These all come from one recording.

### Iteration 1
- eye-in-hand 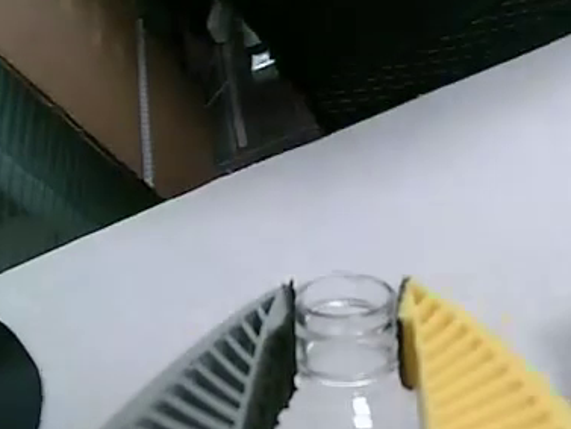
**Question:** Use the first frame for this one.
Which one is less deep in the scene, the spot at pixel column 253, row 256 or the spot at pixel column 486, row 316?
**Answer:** That's the spot at pixel column 486, row 316.

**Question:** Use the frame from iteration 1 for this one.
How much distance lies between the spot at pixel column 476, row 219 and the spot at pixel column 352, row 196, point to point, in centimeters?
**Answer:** I'd say 9.6 cm.


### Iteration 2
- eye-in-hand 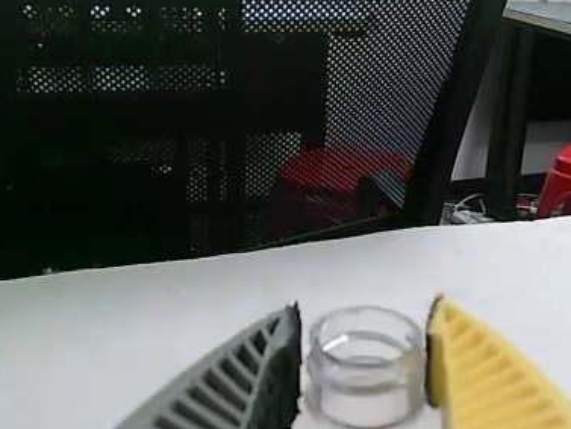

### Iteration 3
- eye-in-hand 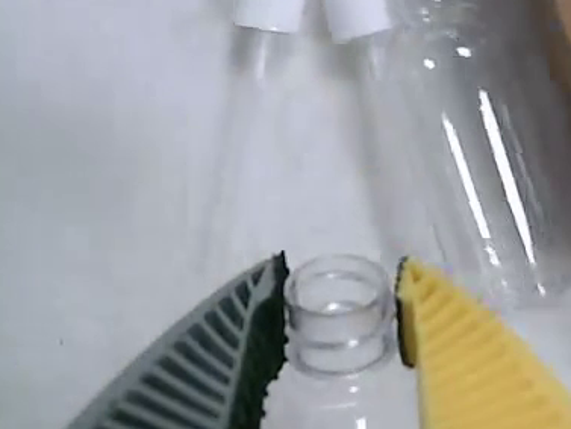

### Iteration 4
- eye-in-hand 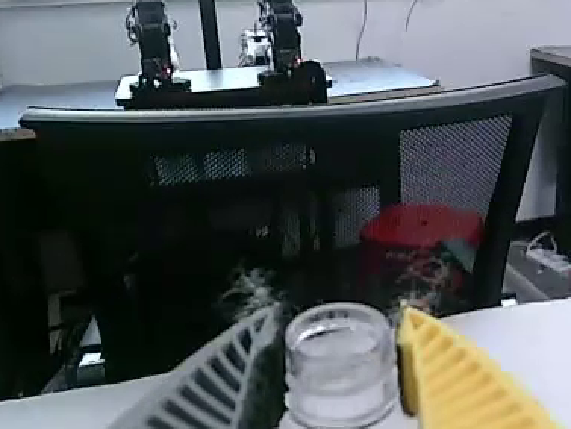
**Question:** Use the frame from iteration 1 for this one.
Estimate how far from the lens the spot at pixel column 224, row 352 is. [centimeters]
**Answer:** Roughly 10.9 cm from the viewpoint.

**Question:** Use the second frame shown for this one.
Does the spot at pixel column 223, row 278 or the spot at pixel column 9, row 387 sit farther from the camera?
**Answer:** It would be the spot at pixel column 223, row 278.

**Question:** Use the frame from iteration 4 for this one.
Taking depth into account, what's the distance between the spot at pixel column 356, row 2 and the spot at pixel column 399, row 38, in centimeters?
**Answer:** About 18.6 cm, straight-line.

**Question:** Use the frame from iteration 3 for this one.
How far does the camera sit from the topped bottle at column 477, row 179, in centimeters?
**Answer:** Around 23.8 cm.

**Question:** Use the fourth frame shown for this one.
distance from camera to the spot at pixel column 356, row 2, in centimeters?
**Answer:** Roughly 219.6 cm from the viewpoint.

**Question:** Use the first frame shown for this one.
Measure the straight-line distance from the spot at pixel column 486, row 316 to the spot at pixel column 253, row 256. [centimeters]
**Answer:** Straight line: 18.0 cm.

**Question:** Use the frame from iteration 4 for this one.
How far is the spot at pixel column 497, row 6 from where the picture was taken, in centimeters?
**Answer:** Depth: 221.4 cm.

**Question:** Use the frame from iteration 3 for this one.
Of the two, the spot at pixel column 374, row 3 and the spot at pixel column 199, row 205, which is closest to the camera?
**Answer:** Closer: the spot at pixel column 374, row 3

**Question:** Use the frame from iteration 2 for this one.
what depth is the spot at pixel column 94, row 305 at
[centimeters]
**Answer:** About 35.6 cm from the camera.

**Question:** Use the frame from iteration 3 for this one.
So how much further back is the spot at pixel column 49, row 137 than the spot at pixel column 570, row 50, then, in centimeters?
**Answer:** The gap is 8.0 cm.

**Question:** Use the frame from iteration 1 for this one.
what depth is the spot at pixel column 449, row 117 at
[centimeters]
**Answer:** Somewhere near 49.6 cm.

